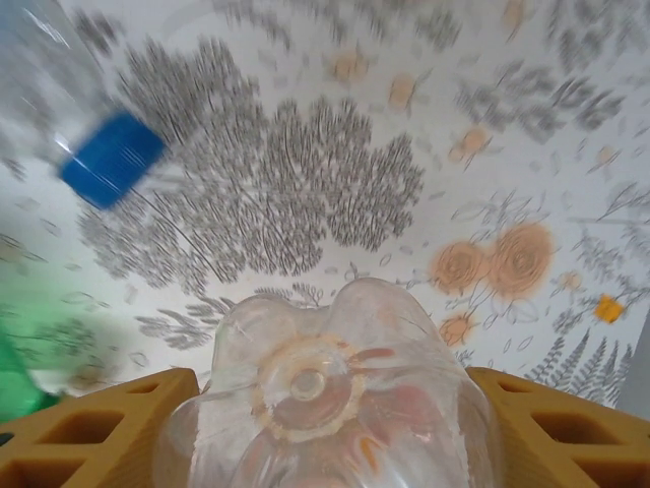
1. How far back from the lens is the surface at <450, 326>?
Estimated at 23.1 centimetres.
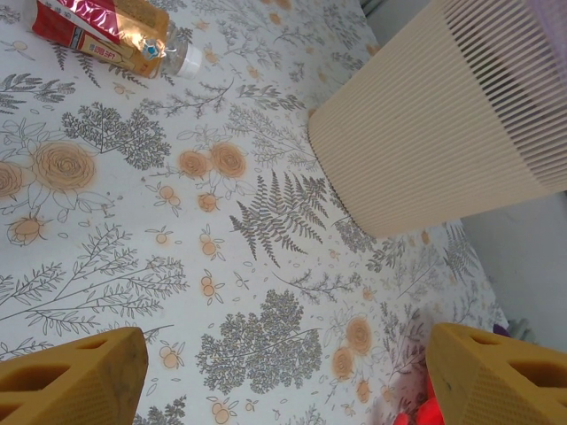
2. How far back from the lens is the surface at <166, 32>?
Estimated at 29.5 centimetres.
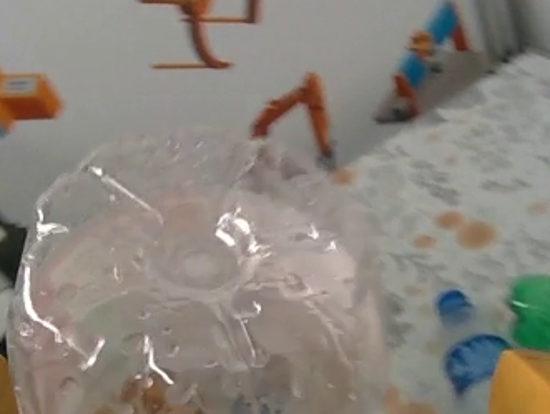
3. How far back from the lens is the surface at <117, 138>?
Estimated at 81.8 centimetres.
